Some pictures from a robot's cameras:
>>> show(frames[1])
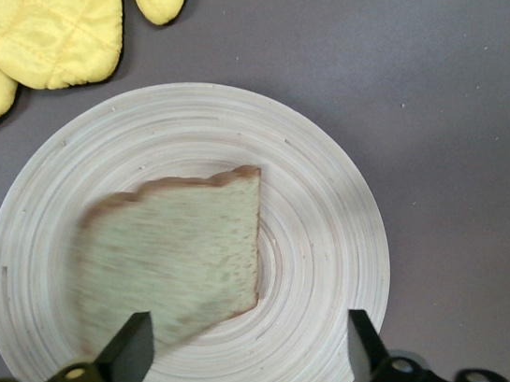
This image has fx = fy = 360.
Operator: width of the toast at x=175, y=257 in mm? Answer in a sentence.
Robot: It measures about 141 mm.
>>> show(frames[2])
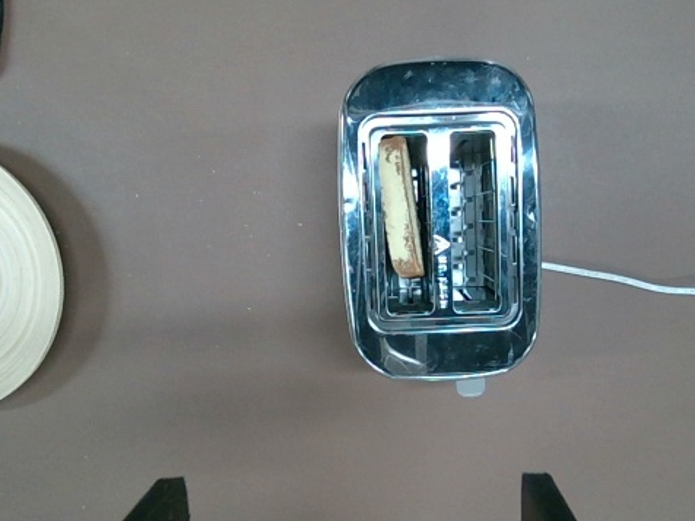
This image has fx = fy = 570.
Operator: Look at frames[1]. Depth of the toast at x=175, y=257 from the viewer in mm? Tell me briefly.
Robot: Around 269 mm.
